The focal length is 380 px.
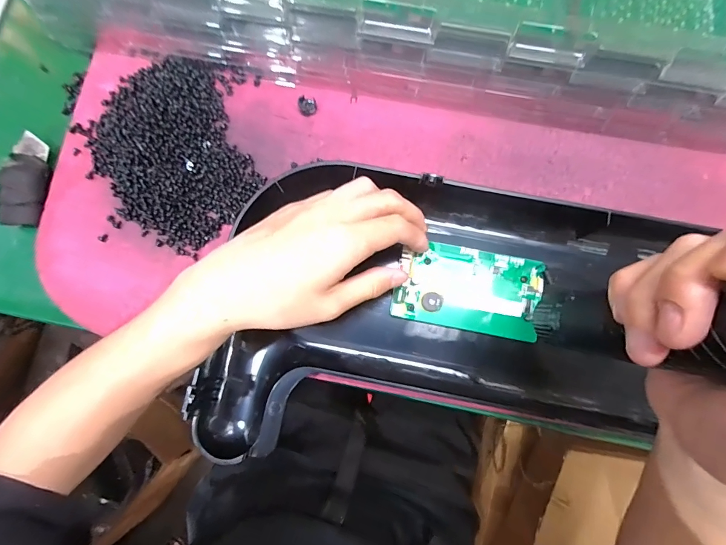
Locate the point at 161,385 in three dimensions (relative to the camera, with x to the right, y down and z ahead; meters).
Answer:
(-0.123, 0.069, 0.230)

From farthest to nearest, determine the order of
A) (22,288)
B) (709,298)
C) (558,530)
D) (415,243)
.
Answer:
(558,530), (22,288), (415,243), (709,298)

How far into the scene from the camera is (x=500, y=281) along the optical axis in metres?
0.277

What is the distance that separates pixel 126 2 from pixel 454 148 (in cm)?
26.1

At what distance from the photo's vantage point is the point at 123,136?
0.285 meters

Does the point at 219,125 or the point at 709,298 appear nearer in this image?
the point at 709,298

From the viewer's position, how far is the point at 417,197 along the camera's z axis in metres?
0.323

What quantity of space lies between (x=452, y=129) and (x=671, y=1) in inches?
6.54

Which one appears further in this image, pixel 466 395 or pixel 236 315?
pixel 466 395

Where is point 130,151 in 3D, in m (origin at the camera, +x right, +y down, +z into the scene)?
(-0.175, -0.091, 0.283)

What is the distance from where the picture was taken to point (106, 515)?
3.037 ft

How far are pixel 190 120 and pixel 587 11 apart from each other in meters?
0.299

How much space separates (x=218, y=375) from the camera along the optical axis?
0.852 ft

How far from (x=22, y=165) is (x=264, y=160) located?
18.3 centimetres

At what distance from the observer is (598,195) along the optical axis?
11.71 inches

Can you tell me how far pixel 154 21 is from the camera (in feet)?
0.912

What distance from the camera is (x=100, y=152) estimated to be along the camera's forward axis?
29.5 centimetres

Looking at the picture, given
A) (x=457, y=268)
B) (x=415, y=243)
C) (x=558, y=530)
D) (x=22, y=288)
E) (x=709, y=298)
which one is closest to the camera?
(x=709, y=298)

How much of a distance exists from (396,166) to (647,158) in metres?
0.201

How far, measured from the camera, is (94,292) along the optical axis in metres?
0.286

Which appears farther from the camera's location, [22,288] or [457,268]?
[22,288]

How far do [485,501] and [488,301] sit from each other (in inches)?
26.14

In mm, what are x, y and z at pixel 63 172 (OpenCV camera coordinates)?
(-230, -77, 289)
